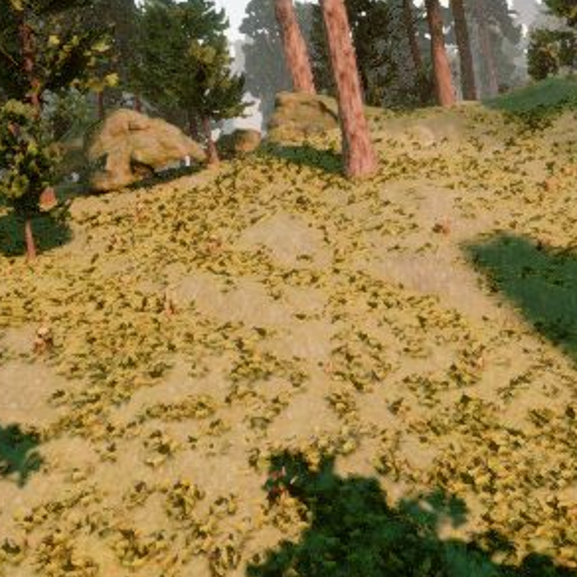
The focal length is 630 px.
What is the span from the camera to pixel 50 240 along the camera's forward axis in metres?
26.5

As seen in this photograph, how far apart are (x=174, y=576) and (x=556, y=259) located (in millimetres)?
16714

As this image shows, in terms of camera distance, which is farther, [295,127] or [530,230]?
[295,127]

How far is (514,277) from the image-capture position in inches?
897

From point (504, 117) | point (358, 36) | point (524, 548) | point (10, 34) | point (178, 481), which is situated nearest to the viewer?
point (524, 548)

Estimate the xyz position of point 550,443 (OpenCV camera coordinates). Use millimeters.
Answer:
(6331, 3584, 16579)

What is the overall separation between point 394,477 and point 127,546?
5.90 m

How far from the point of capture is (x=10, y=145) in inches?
915

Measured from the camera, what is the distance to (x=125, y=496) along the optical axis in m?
14.7

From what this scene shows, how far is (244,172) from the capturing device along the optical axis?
106 feet

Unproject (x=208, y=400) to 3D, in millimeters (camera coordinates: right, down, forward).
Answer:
(-2072, 2685, 16721)

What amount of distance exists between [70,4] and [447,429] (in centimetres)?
2685

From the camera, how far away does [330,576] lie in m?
13.3

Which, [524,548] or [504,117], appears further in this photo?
[504,117]

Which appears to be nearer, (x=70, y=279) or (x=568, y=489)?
(x=568, y=489)

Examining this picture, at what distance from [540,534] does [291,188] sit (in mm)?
19035

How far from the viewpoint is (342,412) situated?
16943 mm

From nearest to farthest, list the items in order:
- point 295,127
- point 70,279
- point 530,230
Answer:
1. point 70,279
2. point 530,230
3. point 295,127

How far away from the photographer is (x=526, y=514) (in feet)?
47.4

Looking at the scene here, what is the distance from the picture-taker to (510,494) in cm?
1494

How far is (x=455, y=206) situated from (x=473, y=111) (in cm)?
1260

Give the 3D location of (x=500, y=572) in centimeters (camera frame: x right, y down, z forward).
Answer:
(398, 519, 1329)

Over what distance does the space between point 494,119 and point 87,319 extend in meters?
25.4
